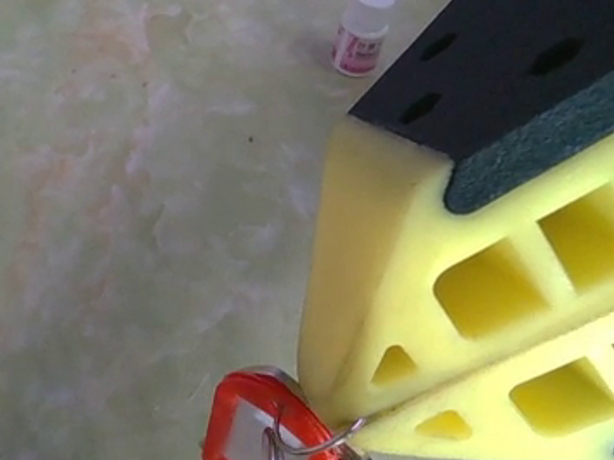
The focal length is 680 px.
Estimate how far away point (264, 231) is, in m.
0.35
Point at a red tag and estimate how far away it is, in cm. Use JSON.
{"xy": [250, 400], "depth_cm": 10.0}
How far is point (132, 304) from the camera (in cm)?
31.3
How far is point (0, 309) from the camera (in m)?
0.30
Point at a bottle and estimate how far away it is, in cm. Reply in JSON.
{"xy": [365, 21], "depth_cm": 39.3}
